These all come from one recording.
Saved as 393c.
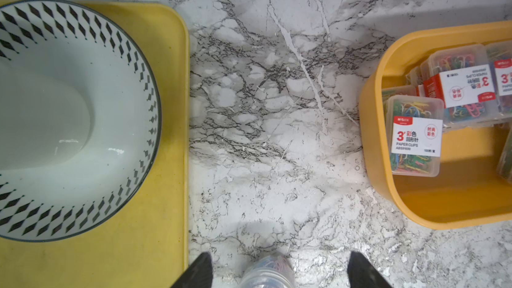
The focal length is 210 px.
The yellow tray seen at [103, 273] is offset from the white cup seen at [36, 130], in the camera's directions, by 0.003 m right, 0.137 m down and 0.057 m forward.
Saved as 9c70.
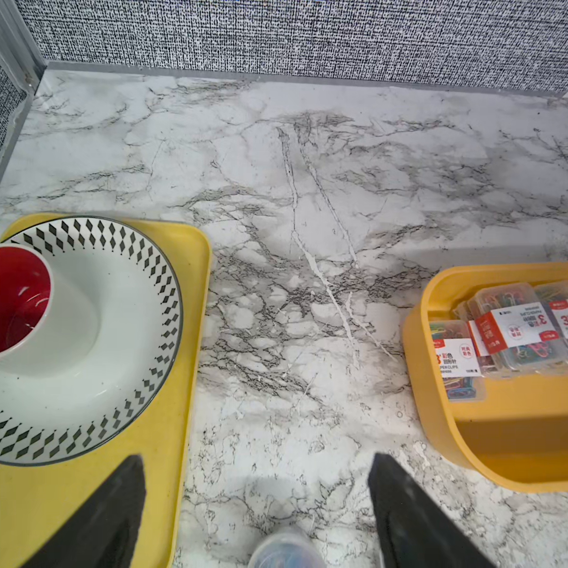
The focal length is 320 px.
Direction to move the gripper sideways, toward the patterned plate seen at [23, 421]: left.
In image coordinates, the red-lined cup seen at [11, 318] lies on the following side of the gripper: left.
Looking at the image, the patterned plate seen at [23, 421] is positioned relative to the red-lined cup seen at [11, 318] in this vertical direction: down.
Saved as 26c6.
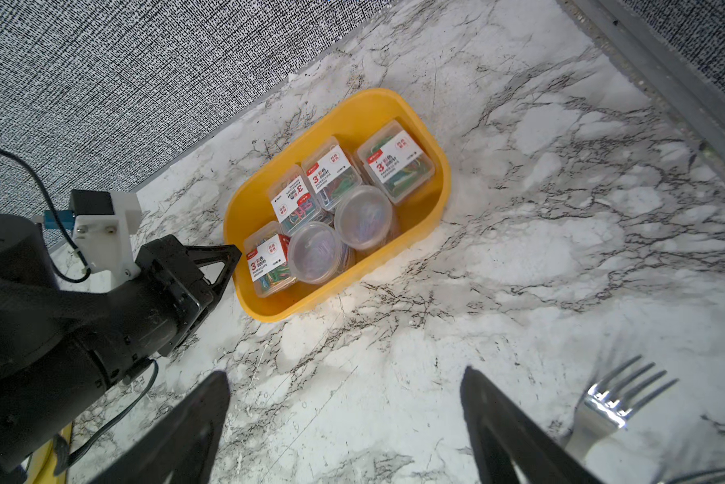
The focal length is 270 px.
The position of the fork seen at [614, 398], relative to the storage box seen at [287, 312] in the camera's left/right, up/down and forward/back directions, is 0.259 m right, 0.043 m down and 0.068 m back.
